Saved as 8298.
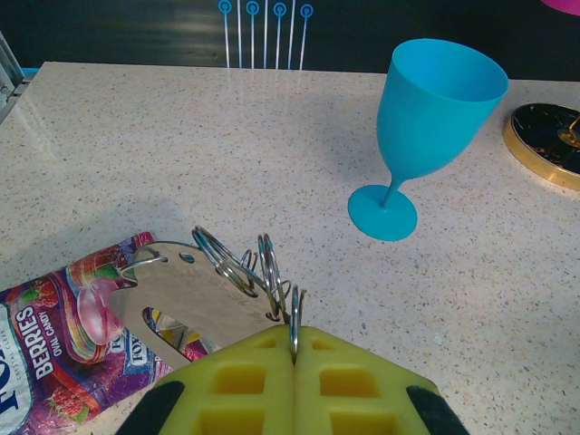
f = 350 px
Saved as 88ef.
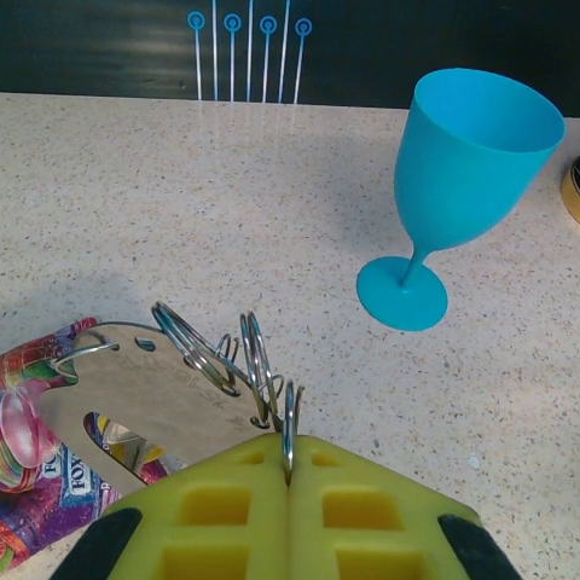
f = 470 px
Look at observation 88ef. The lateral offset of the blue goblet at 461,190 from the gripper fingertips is 9 cm right.
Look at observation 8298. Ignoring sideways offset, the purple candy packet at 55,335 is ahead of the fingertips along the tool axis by 11 cm.
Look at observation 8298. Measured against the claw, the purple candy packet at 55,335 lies left.
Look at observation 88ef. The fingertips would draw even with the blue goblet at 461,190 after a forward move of 18 cm.
